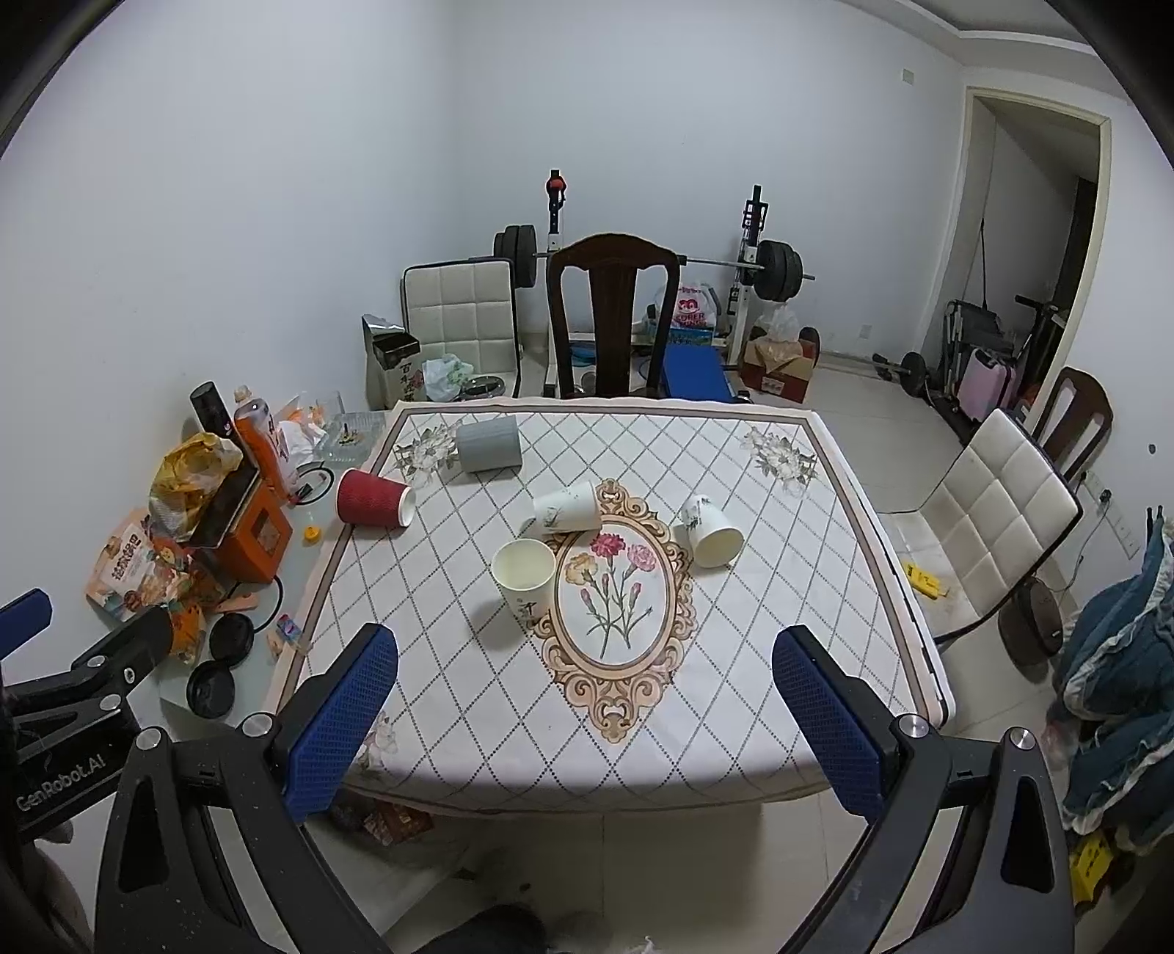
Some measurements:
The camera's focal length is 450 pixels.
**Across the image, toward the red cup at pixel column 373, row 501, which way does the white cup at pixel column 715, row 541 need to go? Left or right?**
Left

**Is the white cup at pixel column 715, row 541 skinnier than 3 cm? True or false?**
False

